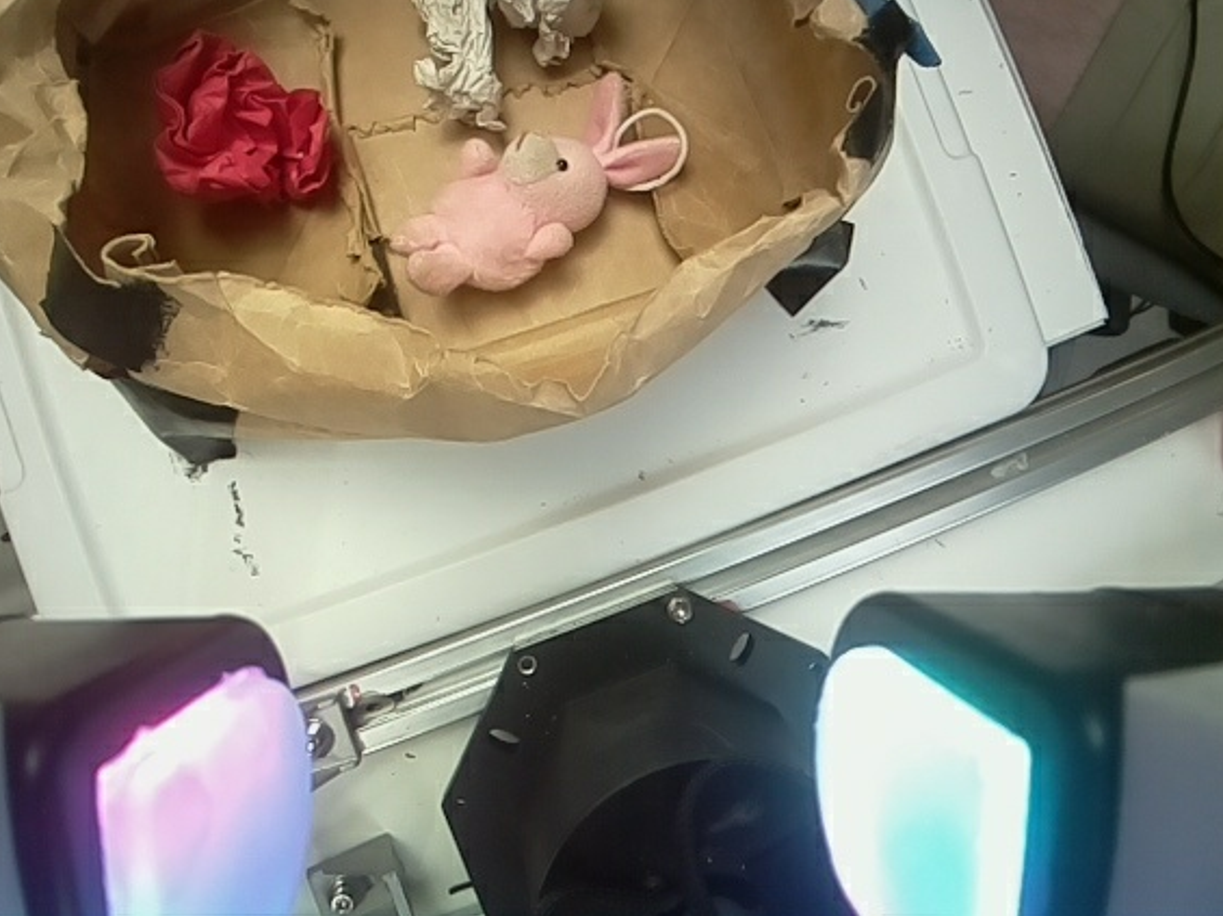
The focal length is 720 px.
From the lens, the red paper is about 9 in away.
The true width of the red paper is 2 in.
